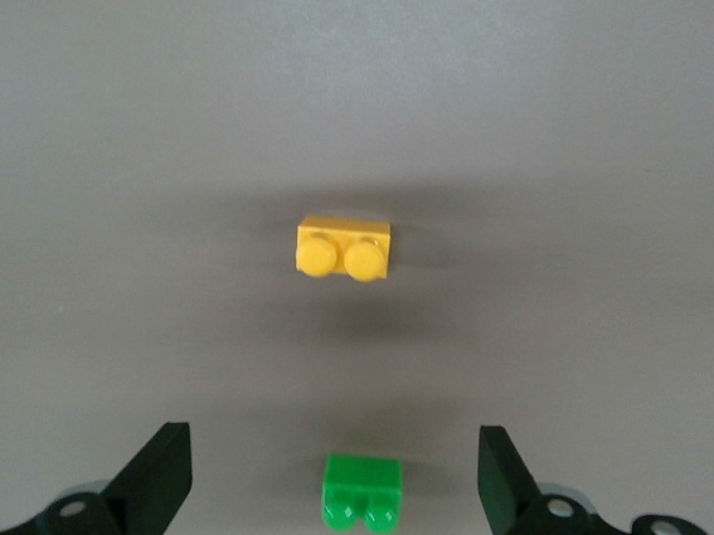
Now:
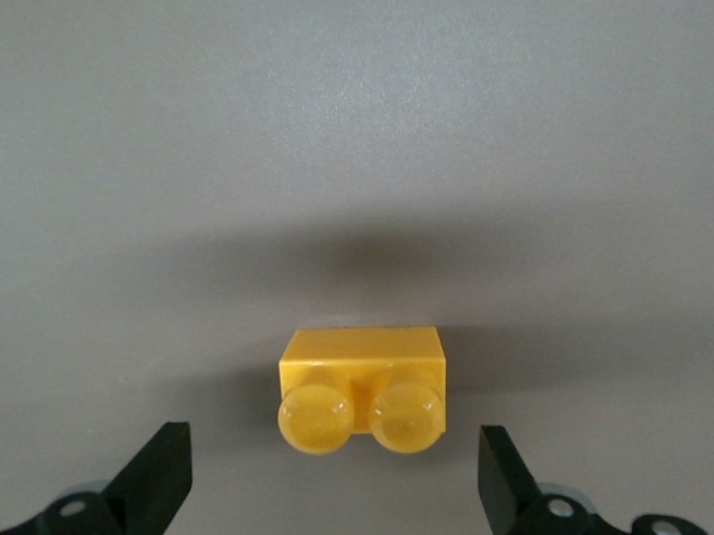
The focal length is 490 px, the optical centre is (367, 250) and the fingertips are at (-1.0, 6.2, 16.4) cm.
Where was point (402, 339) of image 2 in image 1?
[368, 225]
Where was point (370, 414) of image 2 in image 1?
[345, 258]
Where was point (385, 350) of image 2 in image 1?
[358, 228]
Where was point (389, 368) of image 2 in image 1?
[359, 237]
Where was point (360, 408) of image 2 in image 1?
[340, 257]
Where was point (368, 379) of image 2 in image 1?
[346, 242]
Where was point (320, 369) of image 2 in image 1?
[320, 233]
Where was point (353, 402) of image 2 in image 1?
[336, 253]
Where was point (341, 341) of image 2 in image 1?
[333, 221]
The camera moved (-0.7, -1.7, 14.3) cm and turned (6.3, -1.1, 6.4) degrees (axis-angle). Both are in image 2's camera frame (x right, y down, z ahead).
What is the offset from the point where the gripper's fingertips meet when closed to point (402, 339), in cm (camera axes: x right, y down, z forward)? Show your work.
Match in image 1: (368, 225)
Lens distortion: small
Without the rotation = (368, 225) rotated by (-6.3, 1.1, -6.4) degrees = (378, 278)
Shift in y = 278 - 339 = -61 px
Pixels from centre = 278 - 250 = 28 px
Depth = (focal length * move down - pixels from centre * move ahead) / shift = (490 * (-1.7) - 28 * 14.3) / (-61) = (-833 - 400.4) / (-61) = -1233.4 / (-61) = 20.2 cm
Right of the camera = (x - centre x) * depth / focal length = (402 - 367) * 20.2 / 490 = 1.4 cm
Down from the camera = (y - centre y) * depth / focal length = (339 - 250) * 20.2 / 490 = 3.7 cm
From the fingertips = (right, down, depth) - fingertips = (1.4, 3.7, 20.2) - (-1.0, 6.2, 16.4) = (2.4, -2.5, 3.8) cm
Between the fingers? no
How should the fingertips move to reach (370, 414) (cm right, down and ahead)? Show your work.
Match in image 1: (345, 258)
Lens distortion: small
Without the rotation = (345, 258) rotated by (-6.3, 1.1, -6.4) degrees = (358, 314)
Shift in y = 314 - 414 = -100 px
Pixels from centre = 314 - 250 = 64 px
Depth = (focal length * move down - pixels from centre * move ahead) / shift = (490 * (-1.7) - 64 * 14.3) / (-100) = (-833 - 915.2) / (-100) = -1748.2 / (-100) = 17.5 cm
Right of the camera = (x - centre x) * depth / focal length = (370 - 367) * 17.5 / 490 = 0.1 cm
Down from the camera = (y - centre y) * depth / focal length = (414 - 250) * 17.5 / 490 = 5.9 cm
From the fingertips = (right, down, depth) - fingertips = (0.1, 5.9, 17.5) - (-1.0, 6.2, 16.4) = (1.1, -0.3, 1.1) cm
Between the fingers? maybe
